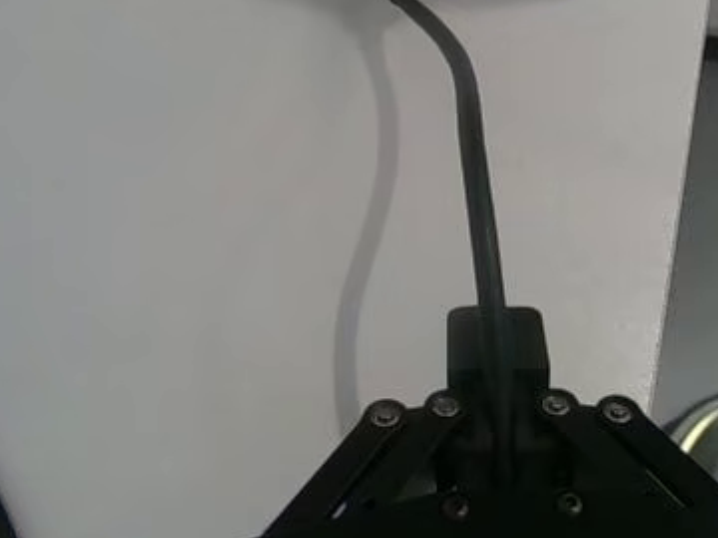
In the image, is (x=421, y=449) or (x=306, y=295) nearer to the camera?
(x=421, y=449)

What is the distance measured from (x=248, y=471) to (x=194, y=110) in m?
0.13

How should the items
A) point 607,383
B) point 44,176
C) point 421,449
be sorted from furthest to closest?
point 44,176 → point 607,383 → point 421,449

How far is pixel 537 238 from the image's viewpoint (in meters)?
0.23

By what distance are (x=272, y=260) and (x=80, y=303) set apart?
2.48 inches

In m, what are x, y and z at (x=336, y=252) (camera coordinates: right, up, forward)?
(-0.007, 0.005, 0.254)

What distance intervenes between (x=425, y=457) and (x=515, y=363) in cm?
2.8

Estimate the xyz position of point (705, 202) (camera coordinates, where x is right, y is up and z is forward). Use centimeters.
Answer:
(46.1, 9.0, 99.8)

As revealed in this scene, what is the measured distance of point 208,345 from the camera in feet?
0.83

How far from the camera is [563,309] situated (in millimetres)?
217

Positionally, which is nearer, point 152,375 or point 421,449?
point 421,449

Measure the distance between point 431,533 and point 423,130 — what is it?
170 millimetres

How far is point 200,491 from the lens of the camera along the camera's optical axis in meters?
0.23

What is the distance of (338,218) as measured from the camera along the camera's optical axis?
0.26 m

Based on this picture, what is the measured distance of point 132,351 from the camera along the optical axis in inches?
10.07

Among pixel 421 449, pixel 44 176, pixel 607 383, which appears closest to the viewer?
pixel 421 449

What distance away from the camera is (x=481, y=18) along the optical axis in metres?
0.26

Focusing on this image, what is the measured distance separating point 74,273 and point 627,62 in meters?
0.19

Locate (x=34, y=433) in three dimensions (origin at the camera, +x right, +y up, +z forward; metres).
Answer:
(-0.096, -0.049, 0.248)

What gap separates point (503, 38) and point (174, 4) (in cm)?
12.5

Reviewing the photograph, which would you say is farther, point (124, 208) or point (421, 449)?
point (124, 208)

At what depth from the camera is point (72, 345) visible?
259mm

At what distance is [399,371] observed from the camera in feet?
0.77
